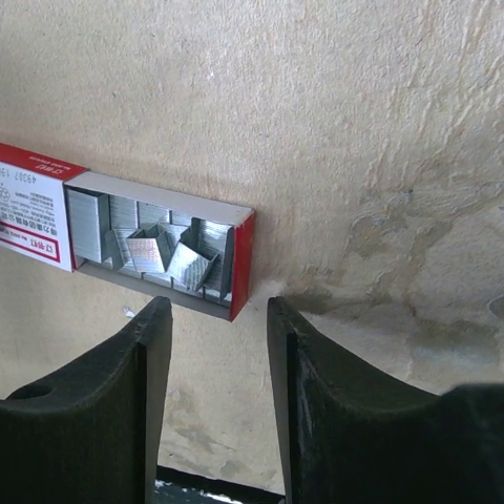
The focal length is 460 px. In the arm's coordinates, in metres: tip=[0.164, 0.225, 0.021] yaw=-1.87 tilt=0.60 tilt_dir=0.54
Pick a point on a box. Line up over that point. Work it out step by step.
Box: at (161, 240)
Spot straight below the gripper: (221, 303)
Error right in the image ≈ -0.022 m
Error up in the image ≈ 0.019 m
Image right, in the arm's axes = (cos(yaw), sin(yaw)) = (cos(-1.87), sin(-1.87)) = (-0.295, -0.956)
Image up, in the arm's axes = (-sin(yaw), cos(yaw)) = (0.956, -0.295)
Move = error right * image right + error up * image up = -0.022 * (-0.295, -0.956) + 0.019 * (0.956, -0.295) = (0.025, 0.015) m
New position = tip + move = (0.164, 0.225) + (0.025, 0.015) = (0.189, 0.240) m
Distance to move = sqrt(0.025^2 + 0.015^2) = 0.029 m
Lined up to begin with (within 0.02 m)? 0.029 >= 0.02, so no
